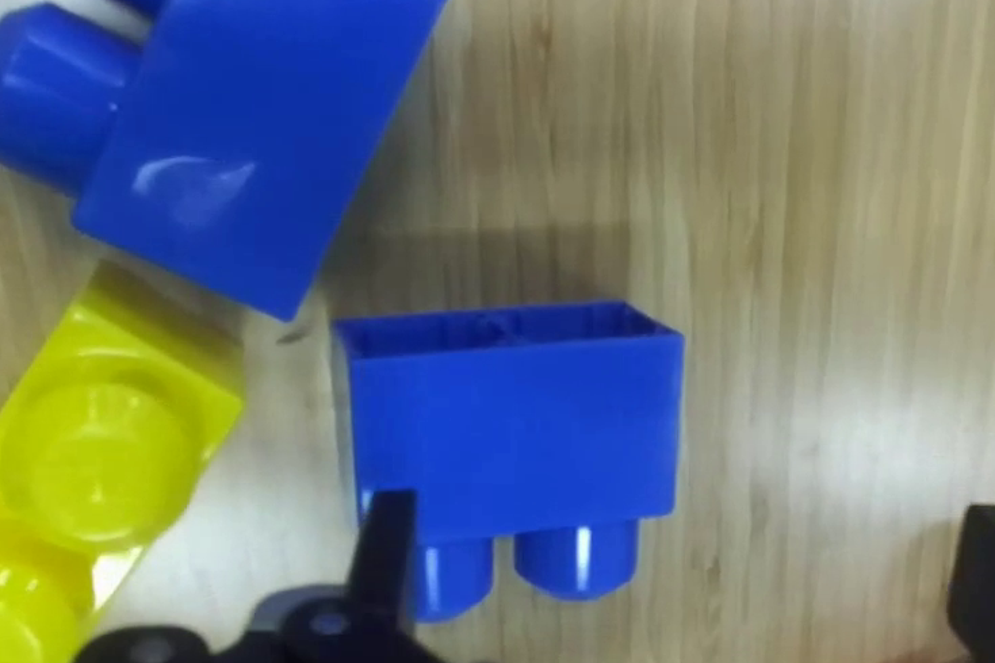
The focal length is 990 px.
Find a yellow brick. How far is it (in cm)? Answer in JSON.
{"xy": [8, 571], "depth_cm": 14.6}
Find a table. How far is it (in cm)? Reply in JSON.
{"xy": [868, 259], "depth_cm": 22.6}
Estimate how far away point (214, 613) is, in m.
0.21
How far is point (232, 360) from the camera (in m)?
0.18
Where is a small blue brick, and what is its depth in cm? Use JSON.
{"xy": [515, 420], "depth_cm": 17.6}
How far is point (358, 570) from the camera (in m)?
0.13
